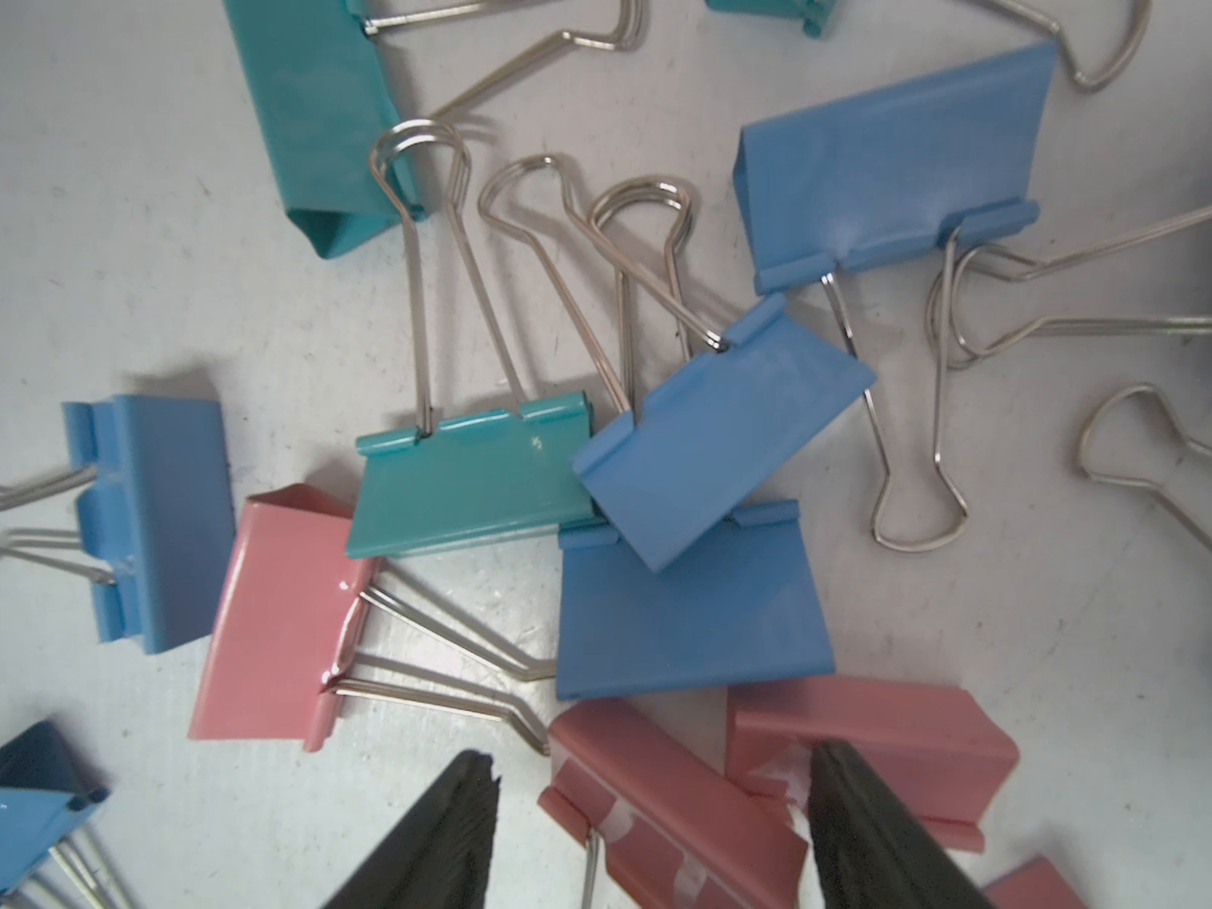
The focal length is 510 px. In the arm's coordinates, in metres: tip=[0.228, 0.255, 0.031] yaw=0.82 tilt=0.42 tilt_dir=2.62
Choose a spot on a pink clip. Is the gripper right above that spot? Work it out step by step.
Pink clip: pixel (674, 826)
Where the gripper would land: (641, 765)
Gap right in the picture: about 0.005 m
Gap up in the picture: about -0.007 m
Picture right, in the arm's axes = (cos(yaw), sin(yaw)) = (cos(0.82), sin(0.82)) = (0.682, 0.731)
Picture up, in the arm's axes = (-sin(yaw), cos(yaw)) = (-0.731, 0.682)
Move = gap right * picture right + gap up * picture up = 0.005 * (0.682, 0.731) + (-0.007) * (-0.731, 0.682) = (0.009, -0.001) m
Target = tip + move = (0.228, 0.255) + (0.009, -0.001) = (0.237, 0.254) m
Length of the move = sqrt(0.009^2 + (-0.001)^2) = 0.009 m
Lined up (within 0.02 m)? 0.009 < 0.02, so yes
